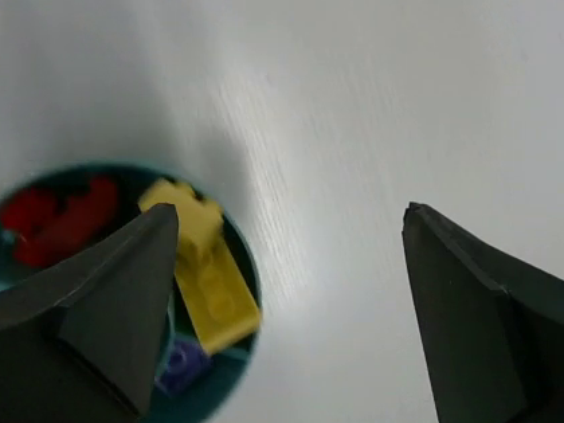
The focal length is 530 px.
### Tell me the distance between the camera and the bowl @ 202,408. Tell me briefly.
The bowl @ 202,408 is at a depth of 26.8 centimetres.

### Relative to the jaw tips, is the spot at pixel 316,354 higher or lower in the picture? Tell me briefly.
In the picture, the spot at pixel 316,354 appears lower than the jaw tips.

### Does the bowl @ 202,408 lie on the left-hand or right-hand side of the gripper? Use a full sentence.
Horizontally, the bowl @ 202,408 is offset from the gripper to the left.

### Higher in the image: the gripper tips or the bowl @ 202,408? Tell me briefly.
In the image, the gripper tips appear higher than the bowl @ 202,408.

